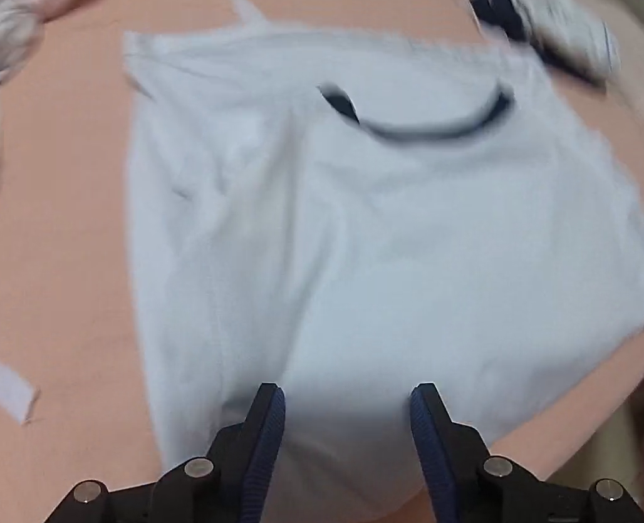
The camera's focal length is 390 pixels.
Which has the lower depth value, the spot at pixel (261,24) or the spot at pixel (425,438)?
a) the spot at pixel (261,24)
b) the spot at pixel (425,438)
b

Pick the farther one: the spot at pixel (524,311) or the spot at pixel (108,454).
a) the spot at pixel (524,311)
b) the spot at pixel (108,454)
a

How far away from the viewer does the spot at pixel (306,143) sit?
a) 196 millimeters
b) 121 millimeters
a

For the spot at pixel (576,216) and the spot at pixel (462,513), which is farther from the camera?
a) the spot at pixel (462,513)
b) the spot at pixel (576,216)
b

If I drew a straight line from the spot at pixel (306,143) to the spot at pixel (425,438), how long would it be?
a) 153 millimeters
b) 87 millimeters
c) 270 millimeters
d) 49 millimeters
a

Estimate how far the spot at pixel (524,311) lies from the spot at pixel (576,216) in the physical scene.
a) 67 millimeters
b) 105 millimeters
b

